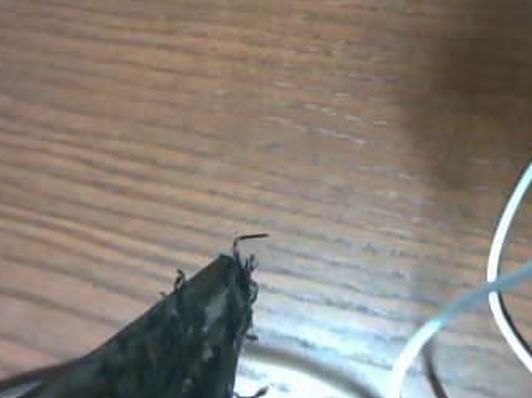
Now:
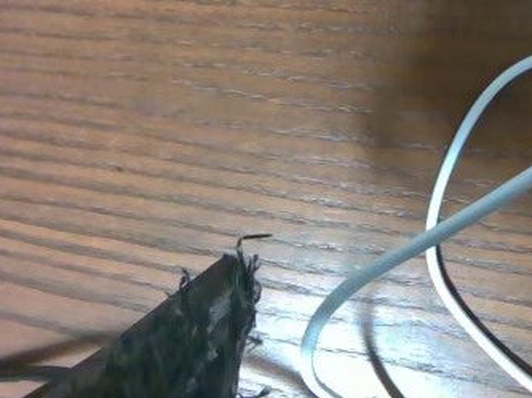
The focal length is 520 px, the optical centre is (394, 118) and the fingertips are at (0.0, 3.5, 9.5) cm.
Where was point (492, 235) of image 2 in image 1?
out of view
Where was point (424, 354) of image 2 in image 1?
[479, 376]
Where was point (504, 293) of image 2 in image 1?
out of view
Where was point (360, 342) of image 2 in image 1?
[421, 362]
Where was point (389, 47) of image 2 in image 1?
[462, 101]
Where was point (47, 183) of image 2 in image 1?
[145, 200]
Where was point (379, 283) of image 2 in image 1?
[444, 312]
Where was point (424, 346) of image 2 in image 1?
[479, 368]
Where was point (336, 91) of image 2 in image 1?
[414, 137]
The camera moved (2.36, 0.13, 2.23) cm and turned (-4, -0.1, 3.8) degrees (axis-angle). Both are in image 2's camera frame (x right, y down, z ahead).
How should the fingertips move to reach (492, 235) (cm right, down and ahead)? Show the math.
Same point in image 1: out of view, so can't triangulate
Depth ≈ 14.5 cm
Right of the camera = (x - centre x) · depth / focal length = (492 - 394) · 14.5 / 520 = 2.7 cm
Down from the camera = (y - centre y) · depth / focal length = (235 - 118) · 14.5 / 520 = 3.3 cm
From the fingertips = (right, down, depth) - fingertips = (2.7, 3.3, 14.5) - (0.0, 3.5, 9.5) = (2.7, -0.2, 5.0) cm
Would closing now pinch that exact spot? no
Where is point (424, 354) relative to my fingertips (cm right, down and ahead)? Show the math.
Same point in image 1: (479, 376)
Lens distortion: small
With the camera's turn undone = (479, 376) rotated by (4, 0.1, -3.8) degrees = (493, 326)
Shift in x = 493 - 424 = 69 px
Pixels from centre = 493 - 394 = 99 px
Depth = (focal length · move right - pixels from centre · move ahead) / shift = (520 · 2.36 - 99 · 2.23) / 69 = (1227.2 - 220.77) / 69 = 1006.43 / 69 = 14.6 cm
Right of the camera = (x - centre x) · depth / focal length = (424 - 394) · 14.6 / 520 = 0.8 cm
Down from the camera = (y - centre y) · depth / focal length = (354 - 118) · 14.6 / 520 = 6.6 cm
From the fingertips = (right, down, depth) - fingertips = (0.8, 6.6, 14.6) - (0.0, 3.5, 9.5) = (0.8, 3.1, 5.1) cm
Would closing now pinch that exact spot? no
